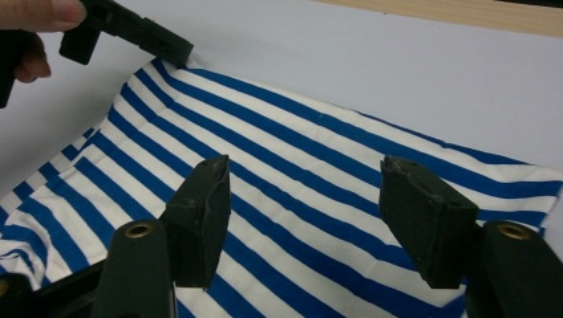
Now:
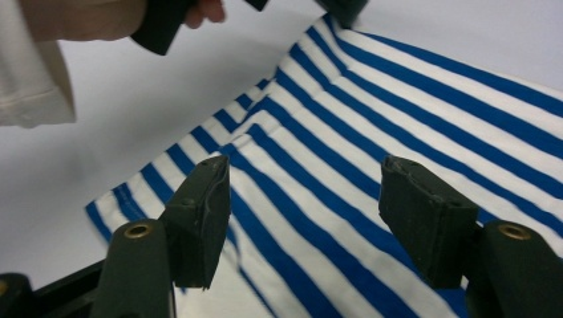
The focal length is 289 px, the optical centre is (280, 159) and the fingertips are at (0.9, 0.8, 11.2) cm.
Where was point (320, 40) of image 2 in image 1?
[149, 79]
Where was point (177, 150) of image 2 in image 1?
[24, 187]
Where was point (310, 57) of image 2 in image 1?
[138, 95]
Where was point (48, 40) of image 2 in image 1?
out of view
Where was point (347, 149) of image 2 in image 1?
[158, 167]
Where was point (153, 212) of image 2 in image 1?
out of view
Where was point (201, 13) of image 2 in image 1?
[27, 71]
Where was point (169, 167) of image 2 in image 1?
[13, 204]
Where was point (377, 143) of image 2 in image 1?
[183, 159]
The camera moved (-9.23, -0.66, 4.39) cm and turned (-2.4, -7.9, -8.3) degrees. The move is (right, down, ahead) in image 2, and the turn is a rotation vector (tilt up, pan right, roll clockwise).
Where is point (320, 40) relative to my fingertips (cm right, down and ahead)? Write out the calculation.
Match in image 1: (149, 79)
Lens distortion: small
Corrected for the turn = (149, 79) rotated by (2.4, 7.9, 8.3) degrees = (206, 55)
Disparity in x = 206 − 320 = -114 px
Pixels from centre = 206 − 280 = -74 px
Depth = (focal length × move right − pixels from centre × move ahead) ÷ disparity = (289 × (-9.23) − (-74) × 4.39) ÷ (-114) = (-2667.47 − (-324.86)) ÷ (-114) = -2342.61 ÷ (-114) = 20.5 cm
Right of the camera = (x − centre x) × depth ÷ focal length = (320 − 280) × 20.5 ÷ 289 = 2.8 cm
Down from the camera = (y − centre y) × depth ÷ focal length = (40 − 159) × 20.5 ÷ 289 = -8.4 cm
From the fingertips = (right, down, depth) − fingertips = (2.8, -8.4, 20.5) − (0.9, 0.8, 11.2) = (1.9, -9.2, 9.3) cm
Between the fingers? no
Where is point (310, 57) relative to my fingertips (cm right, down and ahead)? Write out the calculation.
Match in image 1: (138, 95)
Lens distortion: small
Corrected for the turn = (138, 95) rotated by (2.4, 7.9, 8.3) degrees = (194, 70)
Disparity in x = 194 − 310 = -116 px
Pixels from centre = 194 − 280 = -86 px
Depth = (focal length × move right − pixels from centre × move ahead) ÷ disparity = (289 × (-9.23) − (-86) × 4.39) ÷ (-116) = (-2667.47 − (-377.54)) ÷ (-116) = -2289.93 ÷ (-116) = 19.7 cm
Right of the camera = (x − centre x) × depth ÷ focal length = (310 − 280) × 19.7 ÷ 289 = 2.0 cm
Down from the camera = (y − centre y) × depth ÷ focal length = (57 − 159) × 19.7 ÷ 289 = -7.0 cm
From the fingertips = (right, down, depth) − fingertips = (2.0, -7.0, 19.7) − (0.9, 0.8, 11.2) = (1.1, -7.8, 8.5) cm
Between the fingers? no
